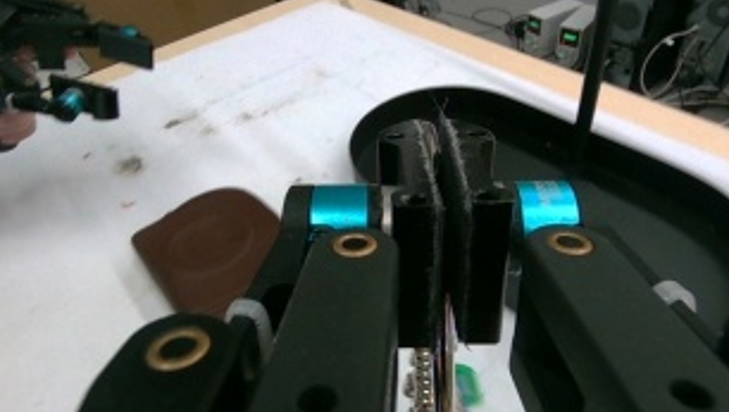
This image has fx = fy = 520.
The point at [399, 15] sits 0.67 metres from the camera.
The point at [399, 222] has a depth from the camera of 0.09 metres.
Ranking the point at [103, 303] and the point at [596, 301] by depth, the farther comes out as the point at [103, 303].
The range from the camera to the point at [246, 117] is 0.50 metres.
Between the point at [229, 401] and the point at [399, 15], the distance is 0.68 metres.
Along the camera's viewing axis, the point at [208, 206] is 0.37 metres out.
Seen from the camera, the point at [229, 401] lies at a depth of 0.06 metres.
